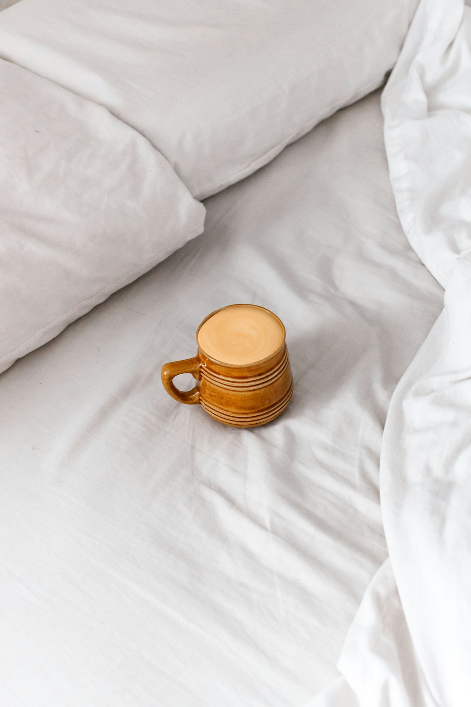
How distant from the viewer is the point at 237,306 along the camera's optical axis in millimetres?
541

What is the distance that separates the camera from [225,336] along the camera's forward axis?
20.5 inches

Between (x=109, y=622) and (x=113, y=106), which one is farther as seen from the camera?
(x=113, y=106)

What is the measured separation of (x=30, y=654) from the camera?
43 centimetres

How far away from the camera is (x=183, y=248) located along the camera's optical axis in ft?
2.36

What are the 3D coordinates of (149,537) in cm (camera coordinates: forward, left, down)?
(48, 6, 13)

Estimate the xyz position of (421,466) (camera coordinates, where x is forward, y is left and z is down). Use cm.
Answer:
(48, -13, 8)

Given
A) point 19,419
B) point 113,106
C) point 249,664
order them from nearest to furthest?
point 249,664 < point 19,419 < point 113,106

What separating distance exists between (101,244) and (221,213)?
19 centimetres

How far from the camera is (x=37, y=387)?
0.59 m

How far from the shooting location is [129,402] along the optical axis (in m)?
0.57

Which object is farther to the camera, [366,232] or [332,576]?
[366,232]

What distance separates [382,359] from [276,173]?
1.03 ft

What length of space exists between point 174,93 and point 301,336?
0.96 ft

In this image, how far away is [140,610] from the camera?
0.44 meters

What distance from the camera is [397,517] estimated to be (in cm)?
45

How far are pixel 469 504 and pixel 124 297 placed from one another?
1.28 ft

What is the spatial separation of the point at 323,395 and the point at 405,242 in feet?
0.77

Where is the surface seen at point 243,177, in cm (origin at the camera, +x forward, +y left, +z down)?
(77, -1, -20)

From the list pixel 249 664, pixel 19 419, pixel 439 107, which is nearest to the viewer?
pixel 249 664

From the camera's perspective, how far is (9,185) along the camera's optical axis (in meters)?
0.58

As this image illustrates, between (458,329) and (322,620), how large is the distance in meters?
0.25
